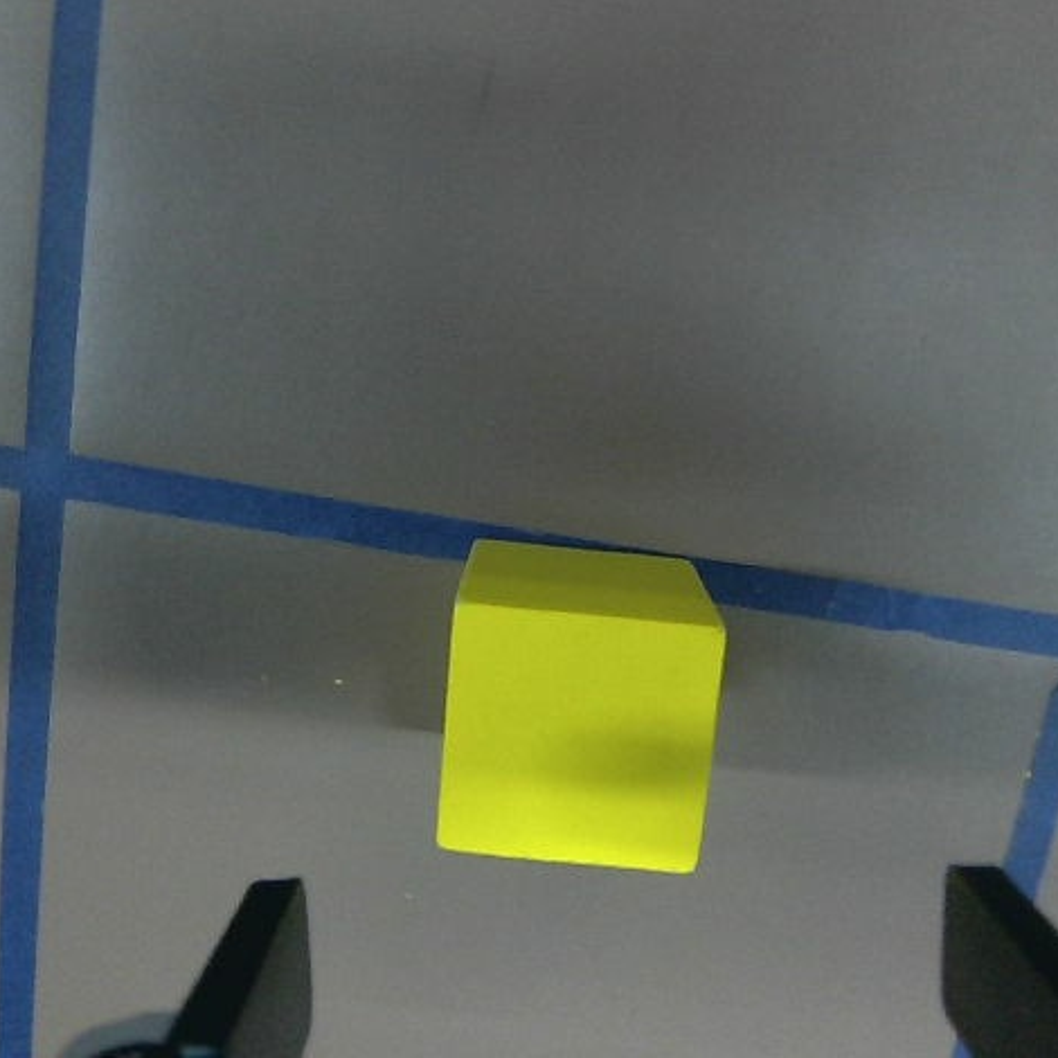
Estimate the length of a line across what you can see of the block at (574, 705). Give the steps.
Physical span ≈ 4.7 cm
Edge pixels: (447, 694), (716, 719)
Span in the image = √((716 − 447)² + (719 − 694)²) = 270 px
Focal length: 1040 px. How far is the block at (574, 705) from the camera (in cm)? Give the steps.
Depth = focal length × physical span / span in the image = 1040 × 4.7 / 270 = 18.1 cm
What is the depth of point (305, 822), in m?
0.25
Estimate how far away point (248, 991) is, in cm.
11.7
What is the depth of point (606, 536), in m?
0.23
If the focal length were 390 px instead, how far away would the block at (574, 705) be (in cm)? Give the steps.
Depth = focal length × physical span / span in the image = 390 × 4.7 / 270 = 6.8 cm
